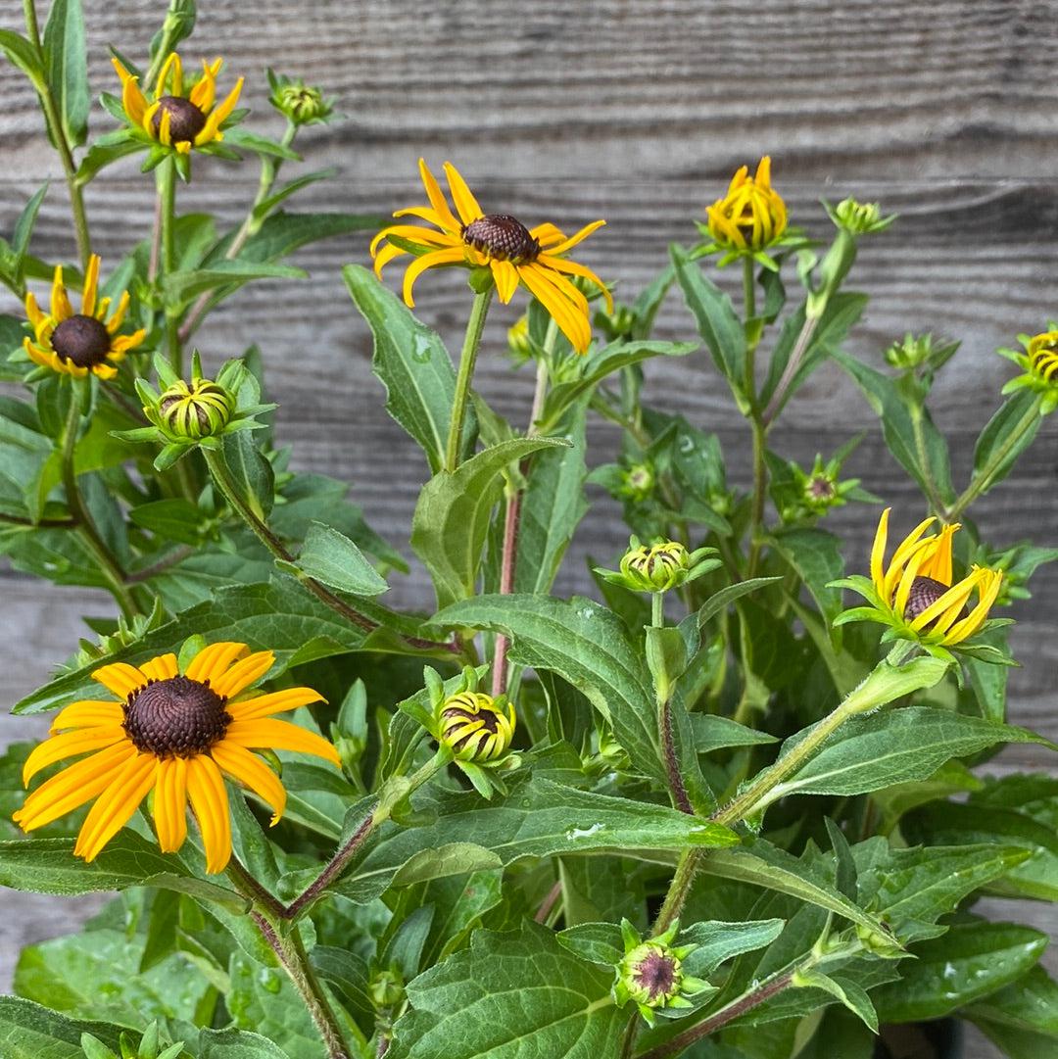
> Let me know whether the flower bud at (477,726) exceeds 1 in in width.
no
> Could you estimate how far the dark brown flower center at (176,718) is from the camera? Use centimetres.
32.7 cm
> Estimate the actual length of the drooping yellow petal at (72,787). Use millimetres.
25 mm
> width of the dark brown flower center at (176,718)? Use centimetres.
1.9 cm
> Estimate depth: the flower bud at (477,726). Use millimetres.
337 mm
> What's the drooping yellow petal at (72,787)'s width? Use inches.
0.3 in
